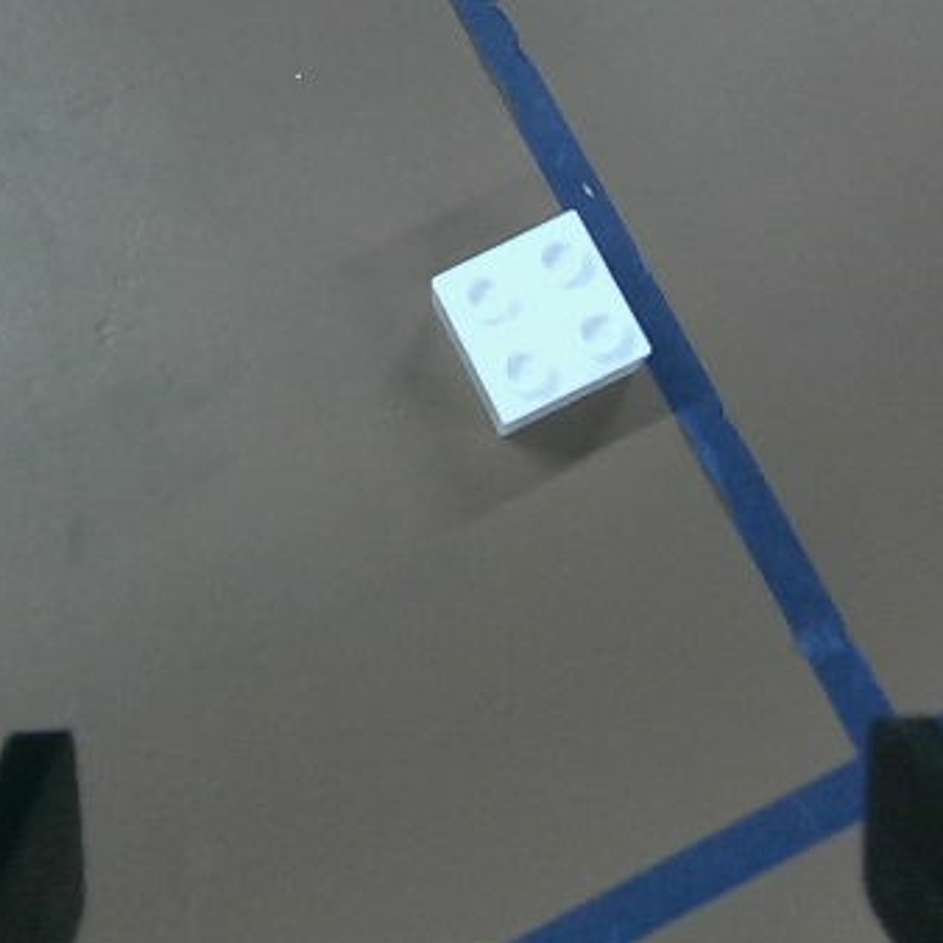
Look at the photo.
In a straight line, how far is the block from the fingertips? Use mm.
104mm.
